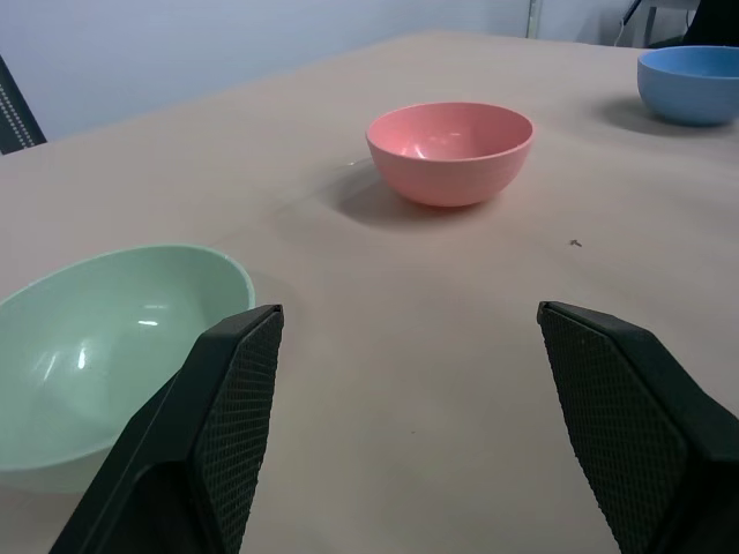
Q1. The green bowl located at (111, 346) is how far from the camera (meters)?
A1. 0.25 meters or so.

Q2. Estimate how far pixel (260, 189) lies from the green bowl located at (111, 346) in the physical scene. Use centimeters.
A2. The distance is about 20 centimeters.

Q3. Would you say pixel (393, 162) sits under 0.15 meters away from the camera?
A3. no

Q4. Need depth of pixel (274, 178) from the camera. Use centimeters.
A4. Approximately 43 centimeters.

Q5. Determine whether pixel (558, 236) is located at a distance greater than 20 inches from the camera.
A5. no

